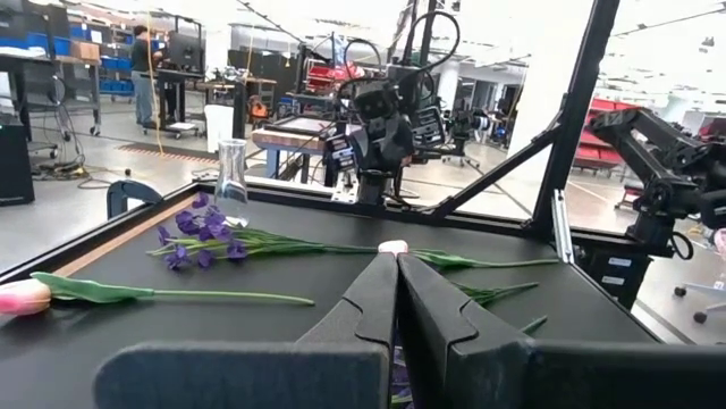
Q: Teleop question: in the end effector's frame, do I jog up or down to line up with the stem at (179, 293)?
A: In gripper coordinates, pointing straight at the stem at (179, 293) requires the gripper to move down.
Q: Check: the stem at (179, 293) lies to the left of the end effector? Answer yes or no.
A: yes
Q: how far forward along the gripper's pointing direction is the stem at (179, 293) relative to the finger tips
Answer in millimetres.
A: To be level with the stem at (179, 293), the gripper must still advance 261 mm.
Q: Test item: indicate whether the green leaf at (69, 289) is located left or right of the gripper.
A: The green leaf at (69, 289) is positioned to the gripper's left.
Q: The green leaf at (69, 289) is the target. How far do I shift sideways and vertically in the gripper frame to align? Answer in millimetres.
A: The in-plane displacement from the gripper axis to the green leaf at (69, 289) amounts to 311 mm left and 148 mm down.
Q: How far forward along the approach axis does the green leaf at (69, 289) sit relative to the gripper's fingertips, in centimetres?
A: The forward offset of the green leaf at (69, 289) from the gripper's fingertips along the tool axis is 22.1 cm.
